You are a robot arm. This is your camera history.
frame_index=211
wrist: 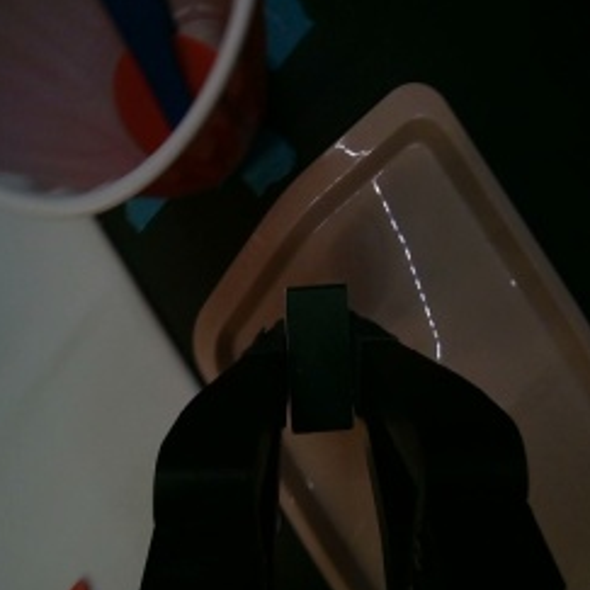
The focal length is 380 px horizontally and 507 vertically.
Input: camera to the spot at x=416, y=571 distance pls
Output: Approximately 8.4 centimetres.
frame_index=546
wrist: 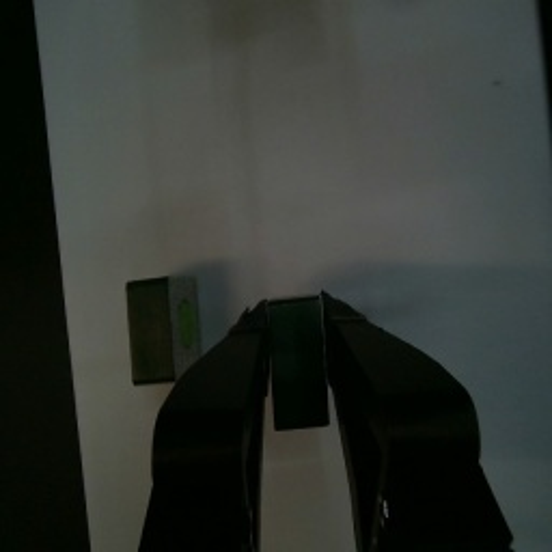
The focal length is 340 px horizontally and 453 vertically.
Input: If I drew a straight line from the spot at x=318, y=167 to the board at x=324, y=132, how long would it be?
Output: Around 1.5 centimetres.
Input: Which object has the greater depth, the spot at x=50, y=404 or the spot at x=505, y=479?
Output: Farther: the spot at x=50, y=404
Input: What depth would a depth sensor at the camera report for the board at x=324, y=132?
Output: About 19.6 centimetres.
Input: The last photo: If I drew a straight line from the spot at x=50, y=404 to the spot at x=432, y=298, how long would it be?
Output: The distance is about 24.7 centimetres.
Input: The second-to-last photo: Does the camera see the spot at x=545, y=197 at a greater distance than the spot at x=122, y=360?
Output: no
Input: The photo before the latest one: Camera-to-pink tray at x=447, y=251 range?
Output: Depth: 16.8 centimetres.
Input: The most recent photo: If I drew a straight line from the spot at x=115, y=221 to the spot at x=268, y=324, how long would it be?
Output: About 14.1 centimetres, straight-line.
